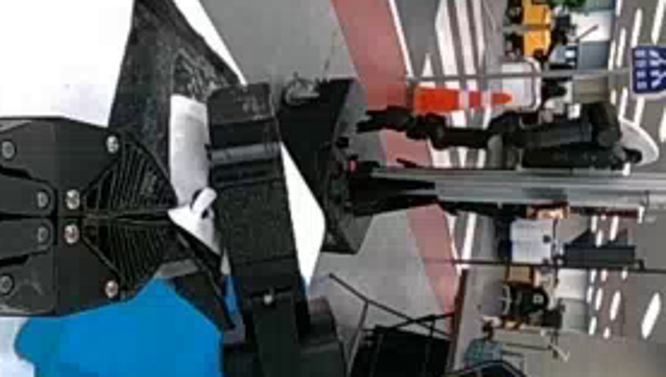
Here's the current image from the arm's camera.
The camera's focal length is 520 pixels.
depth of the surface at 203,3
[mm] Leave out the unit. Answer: 1792
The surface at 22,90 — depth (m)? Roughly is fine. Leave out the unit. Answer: 0.40
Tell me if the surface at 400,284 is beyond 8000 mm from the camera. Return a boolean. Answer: false
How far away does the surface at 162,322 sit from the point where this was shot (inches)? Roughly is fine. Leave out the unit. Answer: 21
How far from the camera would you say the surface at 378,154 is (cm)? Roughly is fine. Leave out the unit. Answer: 233
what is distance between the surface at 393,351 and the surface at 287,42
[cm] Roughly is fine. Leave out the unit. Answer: 182
